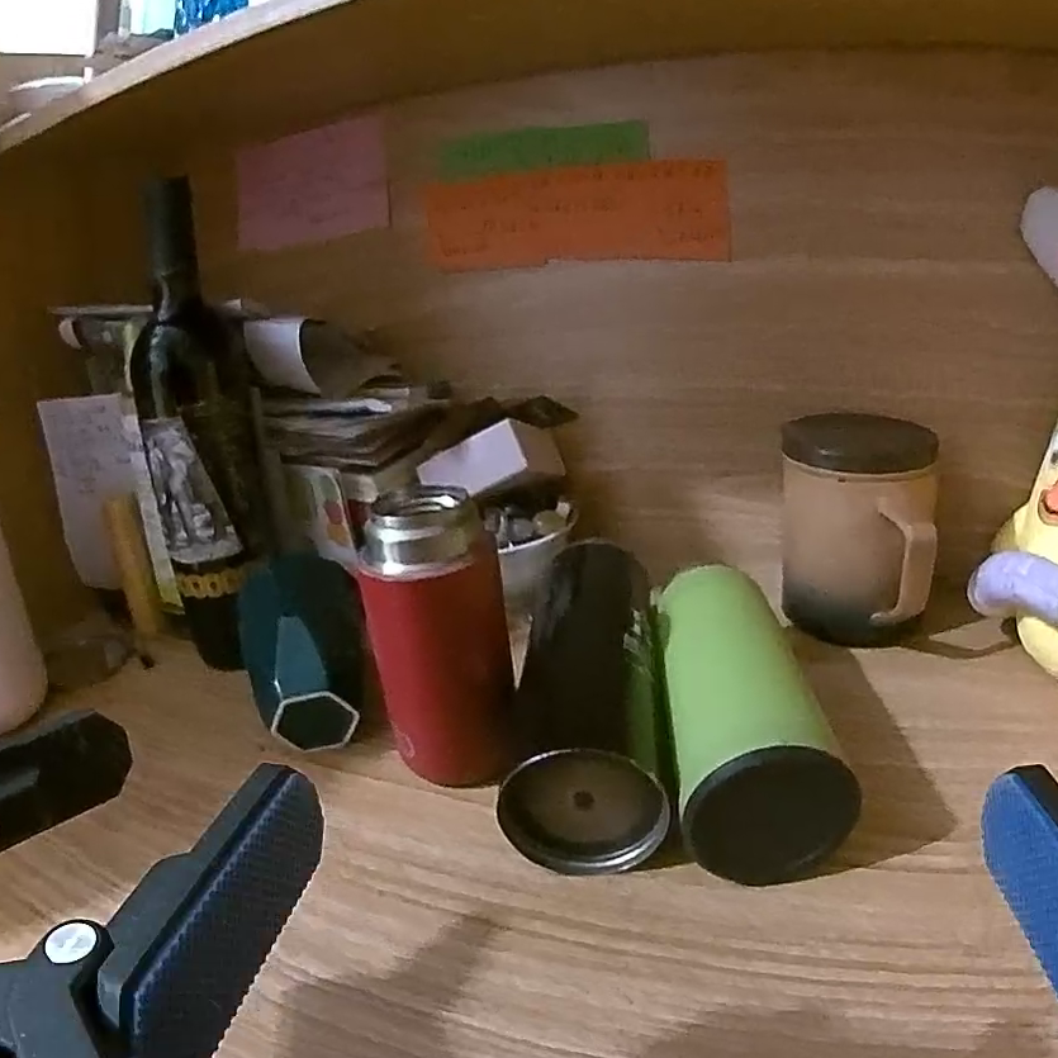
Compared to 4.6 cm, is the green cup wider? yes
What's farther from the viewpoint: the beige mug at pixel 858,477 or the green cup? the beige mug
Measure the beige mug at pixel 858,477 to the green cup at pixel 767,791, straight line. 19.3 cm
